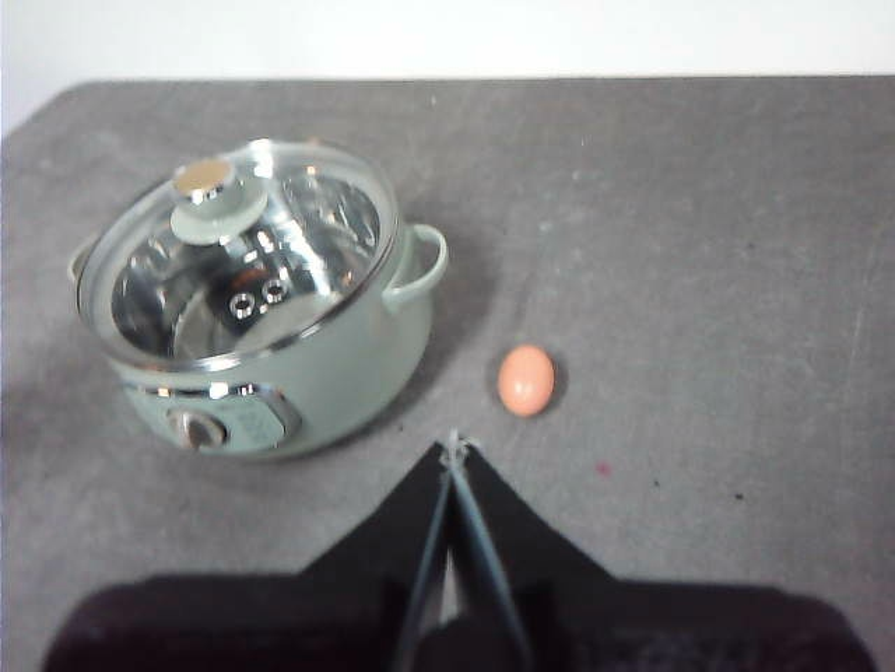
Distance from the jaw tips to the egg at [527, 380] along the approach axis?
12.1 in

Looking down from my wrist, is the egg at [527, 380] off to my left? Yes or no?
no

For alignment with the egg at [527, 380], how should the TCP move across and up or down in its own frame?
right 2.1 in and down 5.0 in

